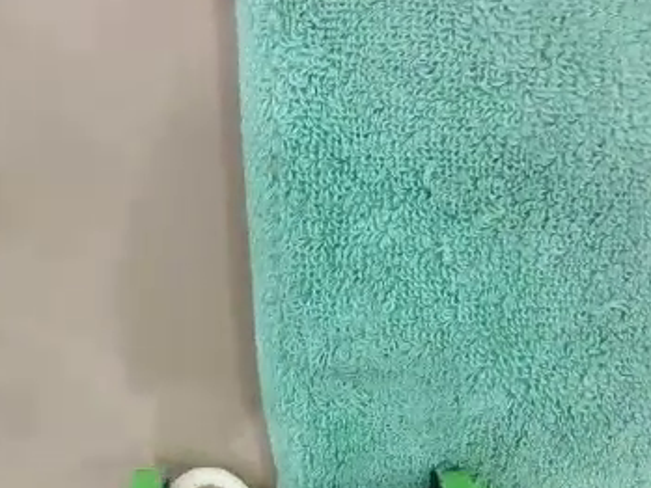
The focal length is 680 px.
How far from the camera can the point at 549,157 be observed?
132 millimetres

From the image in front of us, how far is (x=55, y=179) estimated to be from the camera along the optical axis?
0.134m

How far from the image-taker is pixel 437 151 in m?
0.133

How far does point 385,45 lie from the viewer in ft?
0.418

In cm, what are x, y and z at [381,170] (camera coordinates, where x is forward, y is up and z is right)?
(13.3, 1.5, 1.1)

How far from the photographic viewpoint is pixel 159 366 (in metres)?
0.144

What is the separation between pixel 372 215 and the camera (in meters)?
0.134

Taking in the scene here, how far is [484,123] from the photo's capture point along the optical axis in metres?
0.131

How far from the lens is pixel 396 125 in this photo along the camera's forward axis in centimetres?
13.1

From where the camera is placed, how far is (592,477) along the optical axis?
150 millimetres

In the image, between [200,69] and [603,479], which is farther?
[603,479]

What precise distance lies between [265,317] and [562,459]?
7.7 cm

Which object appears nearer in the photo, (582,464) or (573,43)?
(573,43)

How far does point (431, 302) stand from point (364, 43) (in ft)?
0.176

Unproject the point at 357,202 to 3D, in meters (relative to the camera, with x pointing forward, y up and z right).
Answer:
(0.134, 0.008, 0.006)

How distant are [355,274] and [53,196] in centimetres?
6.5

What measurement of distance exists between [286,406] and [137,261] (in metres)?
0.045

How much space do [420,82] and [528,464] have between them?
0.089m

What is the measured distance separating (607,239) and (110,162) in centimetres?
10.4

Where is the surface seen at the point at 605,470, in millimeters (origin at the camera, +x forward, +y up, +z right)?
(149, -53, 69)
